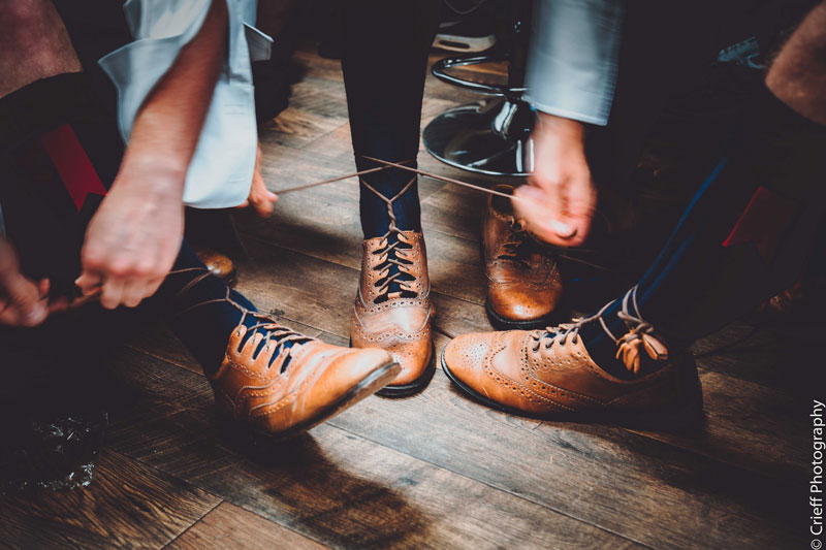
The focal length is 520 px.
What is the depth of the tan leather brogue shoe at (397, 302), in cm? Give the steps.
Edges: (391, 229), (396, 396)
True size parallel to the image plane ~ 27.9 cm
Size in the image = sqrt((396 - 391)**2 + (396 - 229)**2) = 167 px
Distance = focal length * true size / size in the image = 520 * 27.9 / 167 = 86.9 cm
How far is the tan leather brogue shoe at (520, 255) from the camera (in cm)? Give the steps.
Edges: (505, 197), (514, 327)
True size parallel to the image plane ~ 23.8 cm
Size in the image = sqrt((514 - 505)**2 + (327 - 197)**2) = 130 px
Distance = focal length * true size / size in the image = 520 * 23.8 / 130 = 95.2 cm
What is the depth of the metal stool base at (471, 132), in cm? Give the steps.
Edges: (422, 137), (530, 137)
True size parallel to the image plane ~ 30.6 cm
Size in the image = 530 - 422 = 108 px
Distance = focal length * true size / size in the image = 520 * 30.6 / 108 = 147.3 cm
